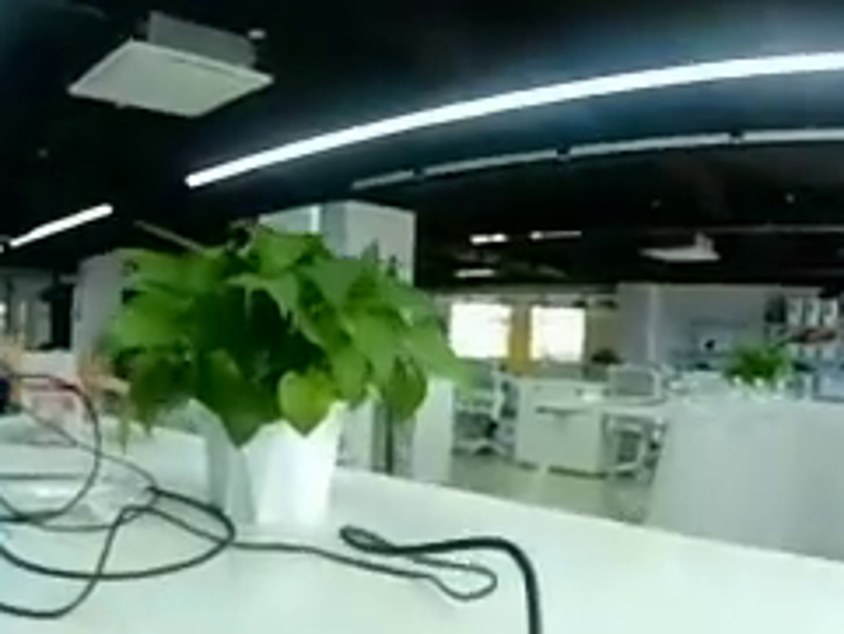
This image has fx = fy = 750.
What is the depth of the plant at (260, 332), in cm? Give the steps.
True span ≈ 32.4 cm
Endpoints: (111, 356), (433, 305)
Apparent span = √((433 - 111)² + (356 - 305)²) = 326 px
Depth = focal length · true span / apparent span = 750 · 32.4 / 326 = 74.5 cm
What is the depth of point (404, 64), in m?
3.830
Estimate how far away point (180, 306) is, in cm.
69.7
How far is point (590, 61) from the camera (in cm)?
350.1
